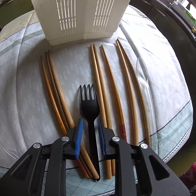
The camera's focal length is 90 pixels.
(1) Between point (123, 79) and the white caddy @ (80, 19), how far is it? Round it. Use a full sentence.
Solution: Measured point to point, the white caddy @ (80, 19) and point (123, 79) are 12 cm apart.
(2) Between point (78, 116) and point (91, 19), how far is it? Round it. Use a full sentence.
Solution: Measured point to point, point (91, 19) and point (78, 116) are 15 cm apart.
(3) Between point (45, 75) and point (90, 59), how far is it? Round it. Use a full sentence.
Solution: Measured point to point, point (90, 59) and point (45, 75) are 8 cm apart.
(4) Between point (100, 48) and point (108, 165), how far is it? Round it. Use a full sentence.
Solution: Measured point to point, point (108, 165) and point (100, 48) are 21 cm apart.
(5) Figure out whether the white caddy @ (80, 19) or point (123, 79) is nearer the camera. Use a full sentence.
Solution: In this photo, of point (123, 79) and the white caddy @ (80, 19), the one closer to the camera is the white caddy @ (80, 19).
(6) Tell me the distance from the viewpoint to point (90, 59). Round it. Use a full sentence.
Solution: From where the picture was taken, point (90, 59) is about 15 cm away.
